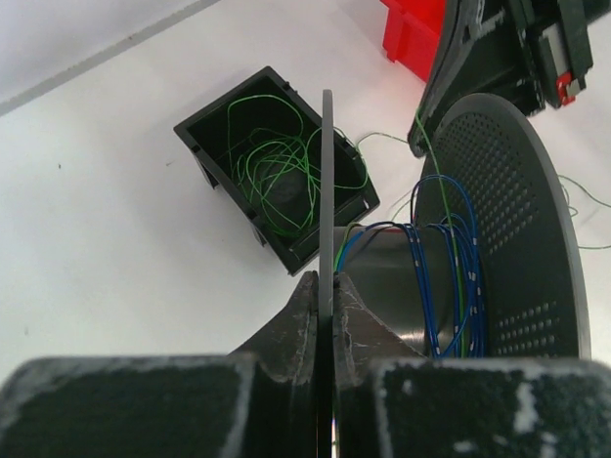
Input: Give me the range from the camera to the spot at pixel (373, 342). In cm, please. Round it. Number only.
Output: 8
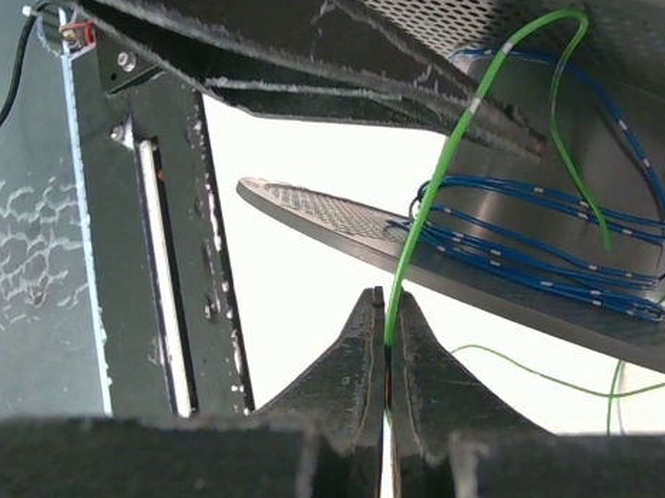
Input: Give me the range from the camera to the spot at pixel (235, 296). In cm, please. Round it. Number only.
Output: 40
